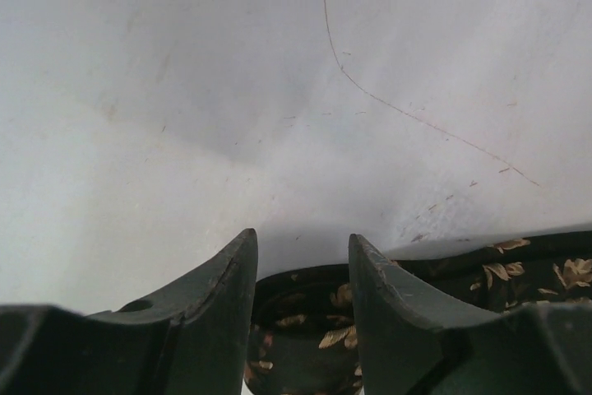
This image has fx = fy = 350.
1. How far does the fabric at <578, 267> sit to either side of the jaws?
That's 17.9 cm to the right.
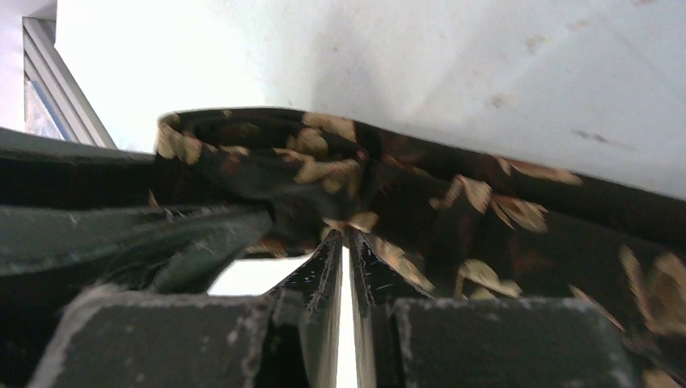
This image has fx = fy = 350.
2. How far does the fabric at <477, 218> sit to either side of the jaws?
That's 4.8 cm to the right.
